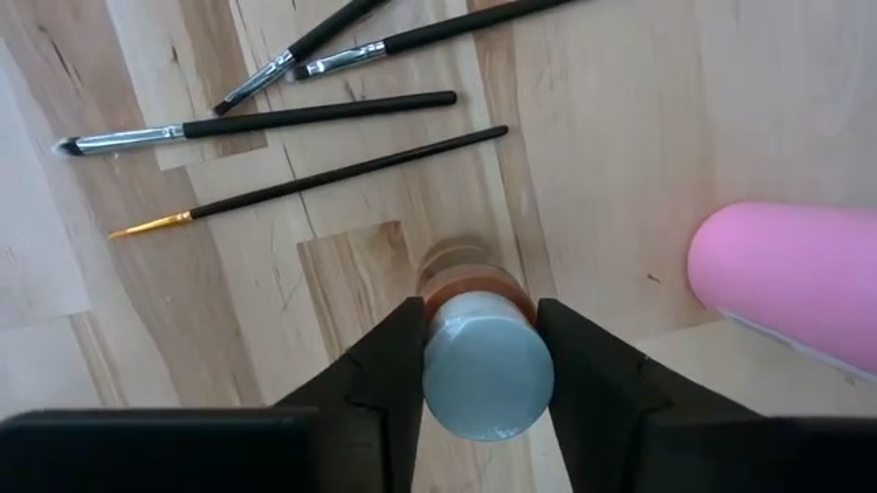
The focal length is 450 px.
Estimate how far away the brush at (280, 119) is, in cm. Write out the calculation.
True size ≈ 15.7 cm
Edges: (52, 149), (456, 97)
Size in pixels = √((456 - 52)² + (149 - 97)²) = 407 px
Depth = focal length × true size / size in pixels = 450 × 15.7 / 407 = 17.4 cm
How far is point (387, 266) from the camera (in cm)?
18.4
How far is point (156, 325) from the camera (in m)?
0.18
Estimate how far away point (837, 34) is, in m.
0.18
